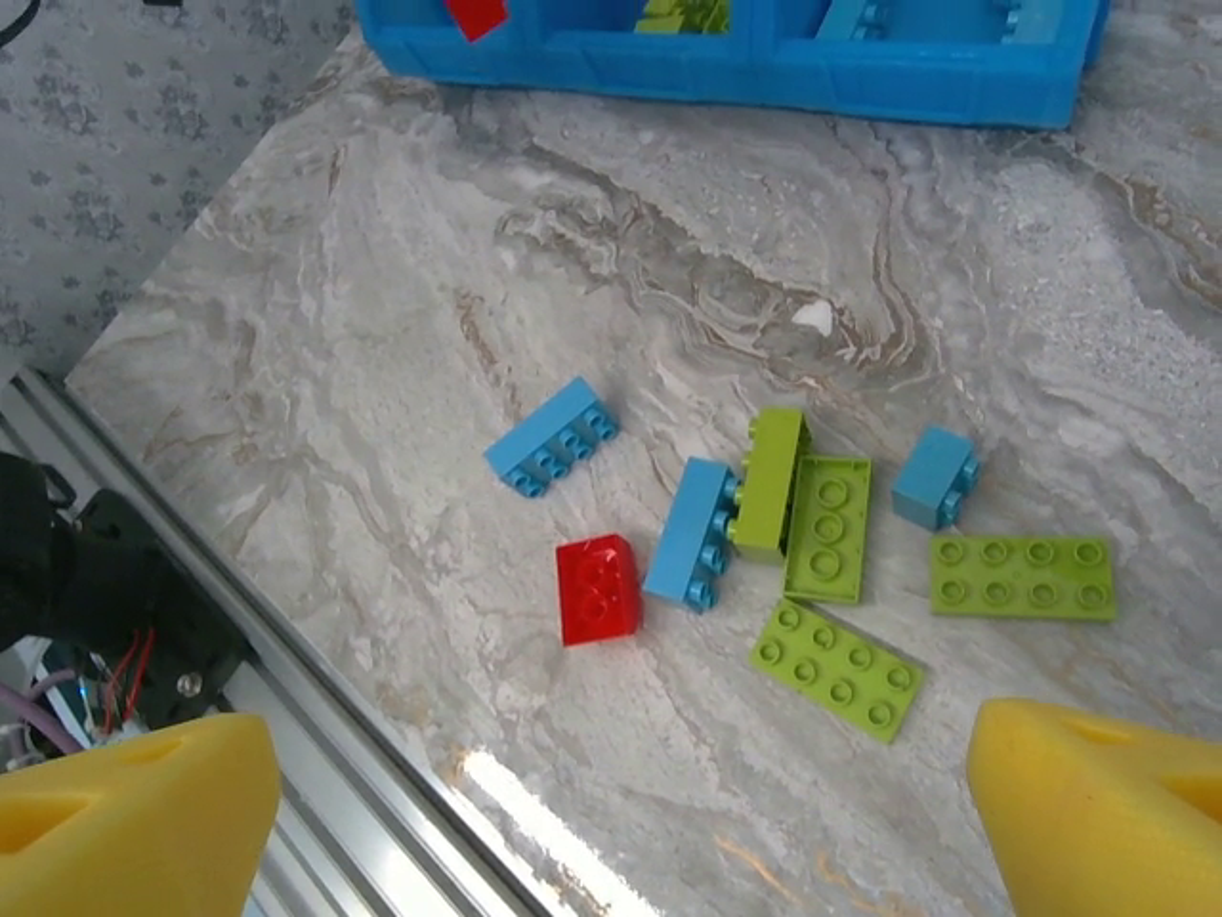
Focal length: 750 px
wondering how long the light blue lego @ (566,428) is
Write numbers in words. six centimetres
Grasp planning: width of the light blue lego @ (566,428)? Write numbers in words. three centimetres
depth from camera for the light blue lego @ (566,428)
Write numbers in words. thirty-seven centimetres
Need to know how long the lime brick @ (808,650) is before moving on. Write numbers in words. six centimetres
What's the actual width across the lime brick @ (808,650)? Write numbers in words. three centimetres
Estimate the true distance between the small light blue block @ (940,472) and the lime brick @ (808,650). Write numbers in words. nine centimetres
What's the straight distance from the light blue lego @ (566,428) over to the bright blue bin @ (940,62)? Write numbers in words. twenty-four centimetres
